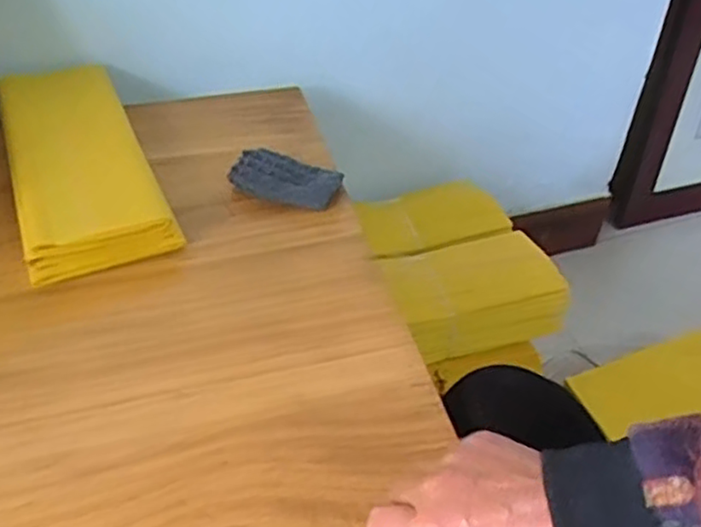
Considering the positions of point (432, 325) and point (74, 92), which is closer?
point (74, 92)

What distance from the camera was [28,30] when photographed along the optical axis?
0.787 meters

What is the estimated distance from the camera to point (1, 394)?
19.56 inches

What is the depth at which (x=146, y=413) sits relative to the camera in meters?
0.486

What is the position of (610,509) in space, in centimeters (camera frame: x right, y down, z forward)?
(12.1, 11.4, 31.7)

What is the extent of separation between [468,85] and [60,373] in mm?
853

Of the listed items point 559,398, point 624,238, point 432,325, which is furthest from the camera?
point 624,238

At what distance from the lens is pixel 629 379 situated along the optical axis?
38.83 inches

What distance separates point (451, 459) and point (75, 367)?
0.306 meters

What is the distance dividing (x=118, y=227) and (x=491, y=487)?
0.378m

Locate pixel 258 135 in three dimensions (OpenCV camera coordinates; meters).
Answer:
(-0.101, -0.142, 0.750)

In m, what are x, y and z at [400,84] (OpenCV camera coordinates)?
(0.092, -0.330, 1.256)

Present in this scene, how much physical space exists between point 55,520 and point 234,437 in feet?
0.400

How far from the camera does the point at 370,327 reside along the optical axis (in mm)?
547

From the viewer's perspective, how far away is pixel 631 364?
997 mm

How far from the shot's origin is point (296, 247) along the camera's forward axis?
0.624 metres

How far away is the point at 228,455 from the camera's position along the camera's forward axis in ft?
1.506

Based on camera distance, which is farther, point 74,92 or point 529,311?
point 529,311

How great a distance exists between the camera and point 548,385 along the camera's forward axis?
55.0cm

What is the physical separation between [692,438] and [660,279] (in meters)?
1.318

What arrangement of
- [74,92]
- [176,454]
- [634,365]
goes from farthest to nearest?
[634,365] > [74,92] > [176,454]

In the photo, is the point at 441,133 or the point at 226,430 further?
the point at 441,133

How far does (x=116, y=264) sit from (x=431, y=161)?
0.865 m
